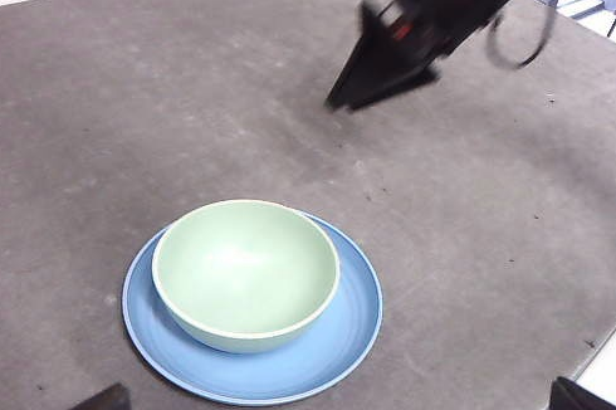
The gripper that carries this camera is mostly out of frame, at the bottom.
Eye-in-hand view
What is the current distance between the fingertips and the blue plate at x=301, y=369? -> 31.4 centimetres
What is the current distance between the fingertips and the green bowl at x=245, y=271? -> 36.8 centimetres
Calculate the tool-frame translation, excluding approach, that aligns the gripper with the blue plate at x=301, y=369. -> left: 3.3 centimetres; down: 15.7 centimetres
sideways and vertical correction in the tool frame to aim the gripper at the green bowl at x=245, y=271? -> left: 8.3 centimetres; down: 10.7 centimetres
